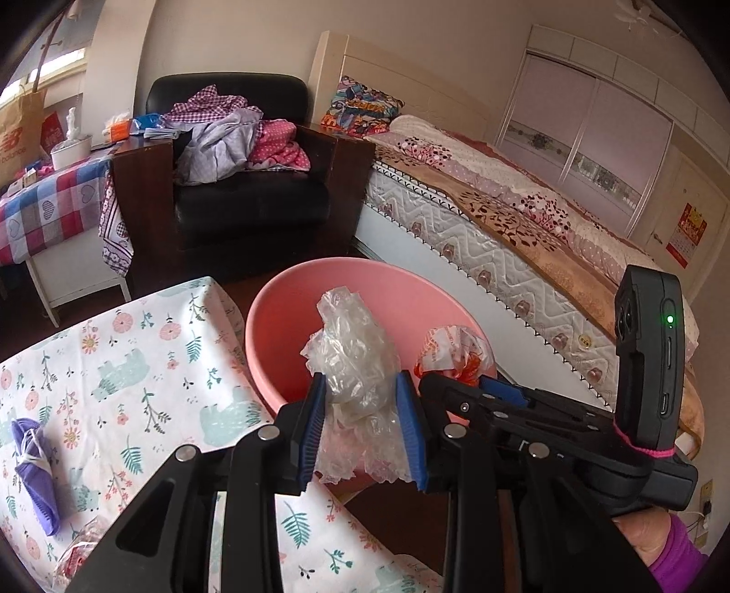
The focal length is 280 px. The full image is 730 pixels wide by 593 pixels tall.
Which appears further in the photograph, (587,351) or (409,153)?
(409,153)

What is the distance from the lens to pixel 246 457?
0.063 metres

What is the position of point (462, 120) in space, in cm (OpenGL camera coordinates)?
(83.8, 160.2, -186.9)

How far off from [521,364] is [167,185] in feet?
3.858

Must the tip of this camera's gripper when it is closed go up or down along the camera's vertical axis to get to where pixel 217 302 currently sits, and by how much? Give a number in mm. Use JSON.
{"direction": "up", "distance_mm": 43}

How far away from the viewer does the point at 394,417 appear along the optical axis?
122 millimetres

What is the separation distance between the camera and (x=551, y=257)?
654 mm

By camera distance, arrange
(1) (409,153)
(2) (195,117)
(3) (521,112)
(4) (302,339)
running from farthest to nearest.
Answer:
(3) (521,112) → (1) (409,153) → (2) (195,117) → (4) (302,339)

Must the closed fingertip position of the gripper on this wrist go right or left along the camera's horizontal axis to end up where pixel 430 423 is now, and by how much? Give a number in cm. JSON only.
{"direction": "right", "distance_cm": 2.2}

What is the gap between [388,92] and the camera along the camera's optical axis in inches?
52.00

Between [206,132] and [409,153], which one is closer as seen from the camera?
[206,132]

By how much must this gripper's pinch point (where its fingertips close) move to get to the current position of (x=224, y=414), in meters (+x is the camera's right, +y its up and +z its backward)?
(-0.103, -0.042, -0.049)

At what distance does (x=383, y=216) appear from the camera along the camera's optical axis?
106.4 cm

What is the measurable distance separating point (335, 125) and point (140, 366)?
4.702 ft

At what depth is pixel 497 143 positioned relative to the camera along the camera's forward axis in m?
2.399

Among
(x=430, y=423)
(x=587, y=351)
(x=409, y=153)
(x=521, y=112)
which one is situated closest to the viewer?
(x=430, y=423)

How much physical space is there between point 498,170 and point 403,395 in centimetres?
118.9

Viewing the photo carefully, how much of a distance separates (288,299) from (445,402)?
7.04 inches

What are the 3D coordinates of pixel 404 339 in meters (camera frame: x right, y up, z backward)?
(0.051, -0.037, -0.345)

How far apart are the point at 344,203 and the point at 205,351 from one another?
95.2cm

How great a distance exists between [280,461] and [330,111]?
156.7cm

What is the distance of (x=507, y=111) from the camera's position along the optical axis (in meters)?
2.154

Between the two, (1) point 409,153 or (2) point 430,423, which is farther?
(1) point 409,153

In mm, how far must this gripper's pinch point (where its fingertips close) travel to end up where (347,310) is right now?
35

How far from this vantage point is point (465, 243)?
2.708 ft

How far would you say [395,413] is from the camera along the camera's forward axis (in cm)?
12.2

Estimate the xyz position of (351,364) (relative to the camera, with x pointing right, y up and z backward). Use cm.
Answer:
(-0.5, -2.3, -11.8)
